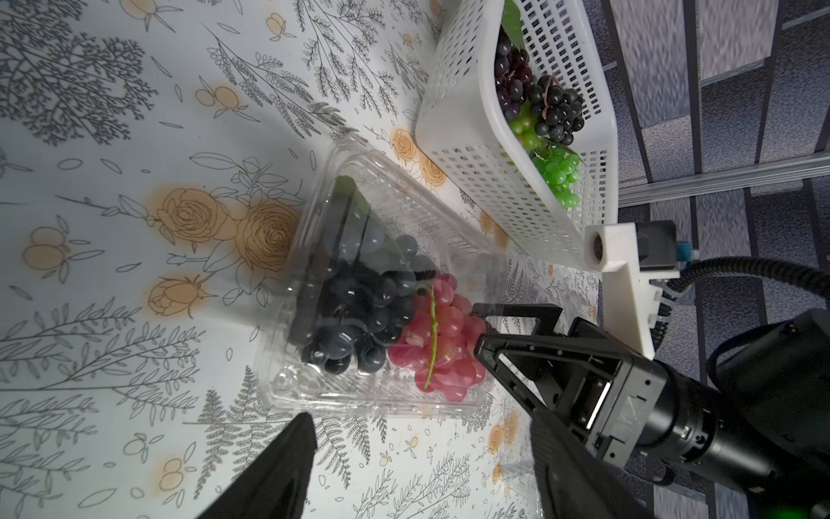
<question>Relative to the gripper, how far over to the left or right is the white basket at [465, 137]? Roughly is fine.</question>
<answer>right 4 cm</answer>
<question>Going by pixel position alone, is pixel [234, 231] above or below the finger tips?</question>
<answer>above</answer>
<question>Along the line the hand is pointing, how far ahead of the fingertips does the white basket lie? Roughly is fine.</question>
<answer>about 17 cm</answer>
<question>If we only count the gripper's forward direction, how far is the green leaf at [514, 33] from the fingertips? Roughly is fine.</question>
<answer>about 30 cm</answer>
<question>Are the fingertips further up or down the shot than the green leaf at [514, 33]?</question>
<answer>down</answer>
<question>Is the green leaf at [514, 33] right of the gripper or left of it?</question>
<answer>right</answer>
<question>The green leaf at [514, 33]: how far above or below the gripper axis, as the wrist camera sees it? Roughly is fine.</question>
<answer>up 14 cm</answer>
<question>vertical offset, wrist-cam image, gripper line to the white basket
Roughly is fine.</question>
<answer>up 6 cm</answer>
